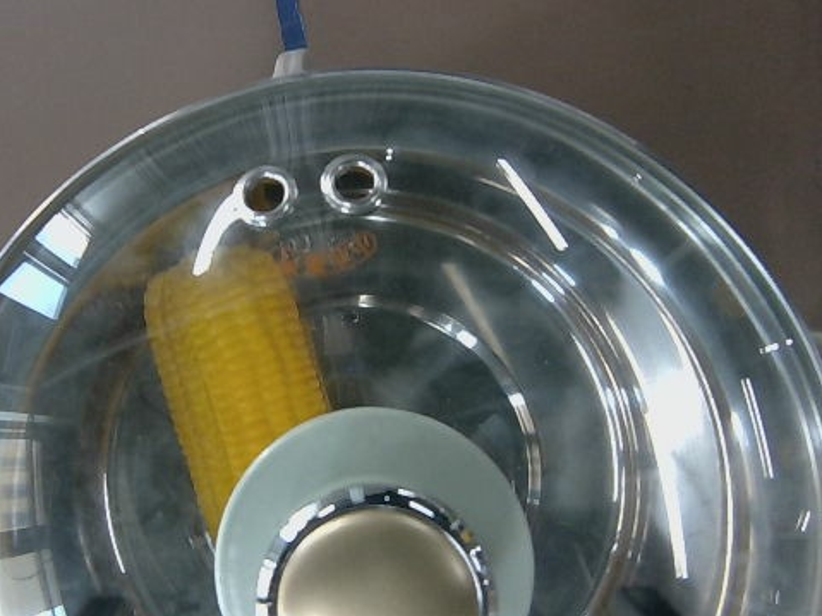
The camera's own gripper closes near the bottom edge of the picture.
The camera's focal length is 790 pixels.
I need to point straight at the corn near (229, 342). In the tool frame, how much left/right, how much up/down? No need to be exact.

left 0.04 metres, then up 0.04 metres

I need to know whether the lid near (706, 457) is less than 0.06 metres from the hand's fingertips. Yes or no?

no

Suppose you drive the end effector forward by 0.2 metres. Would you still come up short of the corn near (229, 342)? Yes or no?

no

